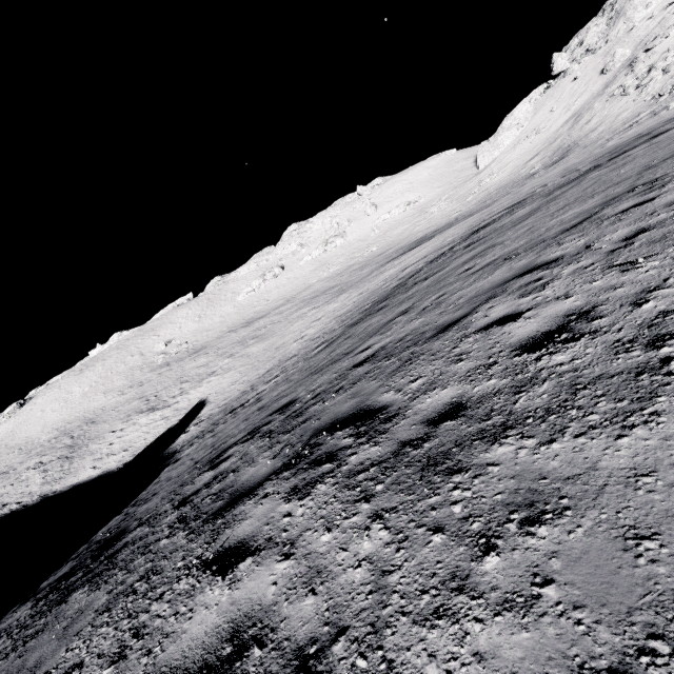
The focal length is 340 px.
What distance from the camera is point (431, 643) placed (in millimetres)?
1465

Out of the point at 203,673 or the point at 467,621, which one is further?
the point at 203,673

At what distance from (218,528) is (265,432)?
3.13 metres

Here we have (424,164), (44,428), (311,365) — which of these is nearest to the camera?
(311,365)

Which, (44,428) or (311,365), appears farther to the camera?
(44,428)

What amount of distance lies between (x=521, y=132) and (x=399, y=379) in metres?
69.6

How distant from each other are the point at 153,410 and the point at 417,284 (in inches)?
1364

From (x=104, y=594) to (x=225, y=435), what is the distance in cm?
735

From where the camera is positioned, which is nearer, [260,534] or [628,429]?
[628,429]

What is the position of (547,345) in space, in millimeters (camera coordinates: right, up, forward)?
(2100, -89, 3369)

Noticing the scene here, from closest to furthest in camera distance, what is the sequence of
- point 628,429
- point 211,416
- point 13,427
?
1. point 628,429
2. point 211,416
3. point 13,427

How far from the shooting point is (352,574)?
6.71 feet

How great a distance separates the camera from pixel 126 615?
3043 millimetres

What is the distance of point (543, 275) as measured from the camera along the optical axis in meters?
5.22

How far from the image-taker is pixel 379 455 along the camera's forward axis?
3.16 meters

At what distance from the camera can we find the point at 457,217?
147ft

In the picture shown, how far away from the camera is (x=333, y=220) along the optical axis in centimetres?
7775

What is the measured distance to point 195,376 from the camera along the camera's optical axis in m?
41.3

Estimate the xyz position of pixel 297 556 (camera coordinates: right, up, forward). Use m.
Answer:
(-0.29, -1.61, 2.47)

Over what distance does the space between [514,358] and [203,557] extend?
364 centimetres

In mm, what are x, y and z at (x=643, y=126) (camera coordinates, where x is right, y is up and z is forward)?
(23926, 16375, 26266)

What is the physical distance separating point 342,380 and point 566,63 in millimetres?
75532

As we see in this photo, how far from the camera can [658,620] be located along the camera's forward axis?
1.16 m
